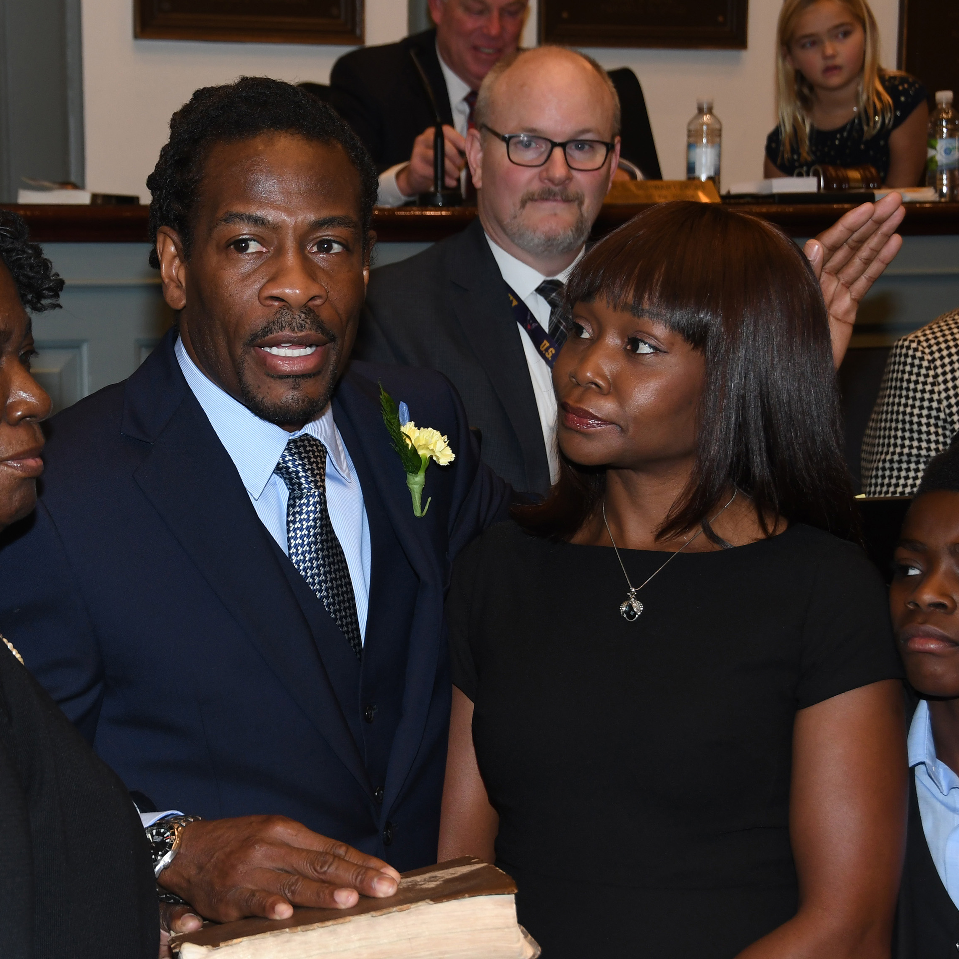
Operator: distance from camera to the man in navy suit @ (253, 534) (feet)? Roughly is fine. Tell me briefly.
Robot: Its depth is about 6 feet.
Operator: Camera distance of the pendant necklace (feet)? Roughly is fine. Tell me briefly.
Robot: It's roughly 6 feet from the lens.
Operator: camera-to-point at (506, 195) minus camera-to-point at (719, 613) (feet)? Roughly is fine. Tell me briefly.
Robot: I'd say 3 feet.
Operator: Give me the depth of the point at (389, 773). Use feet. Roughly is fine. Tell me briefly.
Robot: It's roughly 6 feet from the lens.
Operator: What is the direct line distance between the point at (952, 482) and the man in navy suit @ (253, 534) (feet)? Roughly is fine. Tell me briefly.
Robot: 2 feet or so.
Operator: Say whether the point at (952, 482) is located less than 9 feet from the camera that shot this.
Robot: Yes
